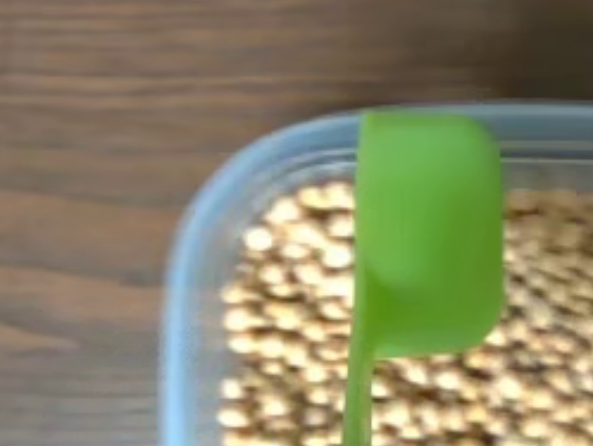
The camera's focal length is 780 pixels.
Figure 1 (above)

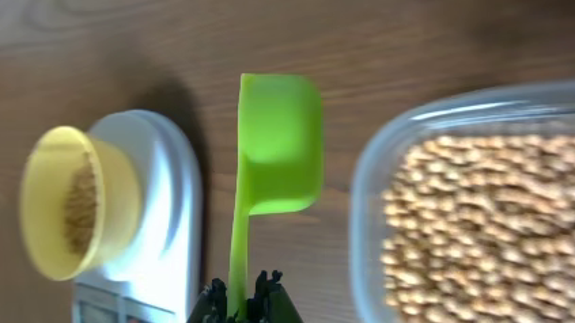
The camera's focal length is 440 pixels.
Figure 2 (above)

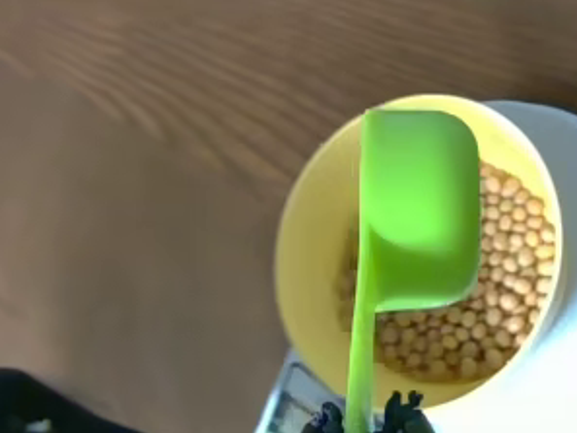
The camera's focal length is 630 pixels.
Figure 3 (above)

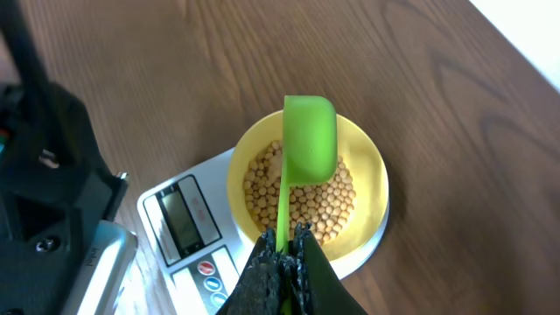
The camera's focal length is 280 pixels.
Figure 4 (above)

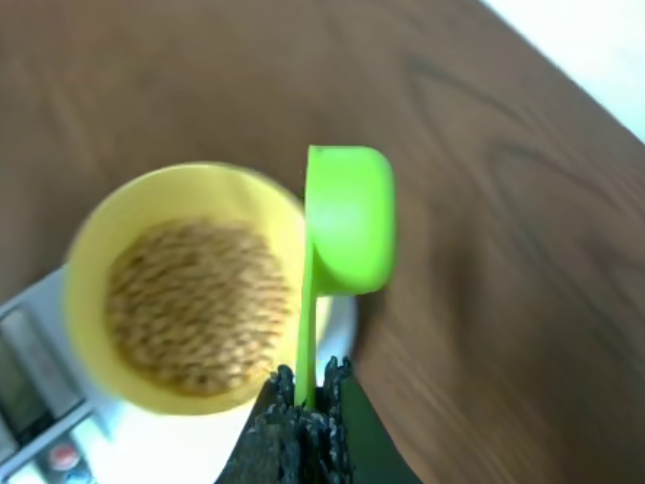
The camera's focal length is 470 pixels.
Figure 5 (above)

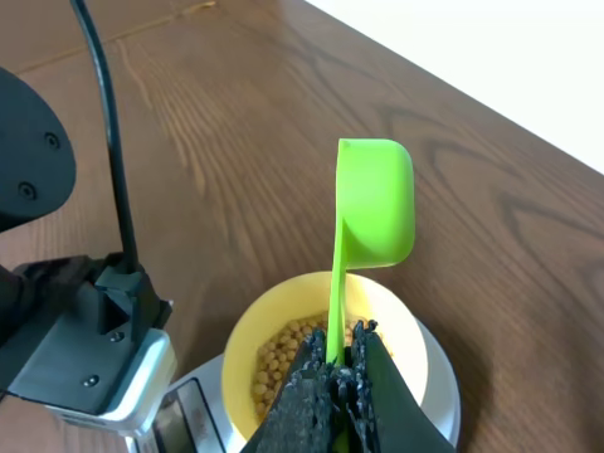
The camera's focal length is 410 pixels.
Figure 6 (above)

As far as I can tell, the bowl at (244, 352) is 260 millimetres from the camera.
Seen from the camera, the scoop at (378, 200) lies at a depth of 113 millimetres.
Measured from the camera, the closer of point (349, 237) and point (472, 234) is point (349, 237).
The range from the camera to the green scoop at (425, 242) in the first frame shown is 113 millimetres.
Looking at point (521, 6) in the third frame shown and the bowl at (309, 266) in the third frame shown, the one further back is point (521, 6) in the third frame shown.
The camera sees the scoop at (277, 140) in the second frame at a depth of 114 millimetres.
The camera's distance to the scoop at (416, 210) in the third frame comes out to 113 millimetres.
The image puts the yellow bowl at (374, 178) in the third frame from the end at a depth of 219 millimetres.
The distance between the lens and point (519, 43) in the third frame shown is 311 millimetres.
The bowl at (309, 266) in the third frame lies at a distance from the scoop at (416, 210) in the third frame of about 161 millimetres.
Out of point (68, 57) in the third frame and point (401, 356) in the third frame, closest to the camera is point (401, 356) in the third frame.
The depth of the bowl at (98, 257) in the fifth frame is 224 millimetres.
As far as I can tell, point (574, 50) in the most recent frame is 364 millimetres from the camera.
